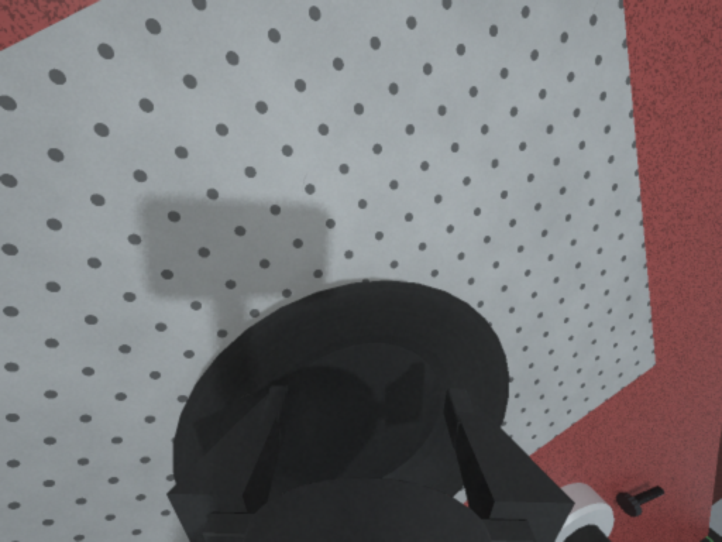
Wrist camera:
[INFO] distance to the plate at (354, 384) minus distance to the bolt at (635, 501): -12.5 centimeters
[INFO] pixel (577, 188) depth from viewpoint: 16.2 centimeters
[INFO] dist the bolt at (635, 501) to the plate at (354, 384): 35.0 centimeters
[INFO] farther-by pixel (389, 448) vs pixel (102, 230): 7.0 centimeters
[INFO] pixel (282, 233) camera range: 12.6 centimeters
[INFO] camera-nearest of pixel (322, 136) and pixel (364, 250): pixel (322, 136)
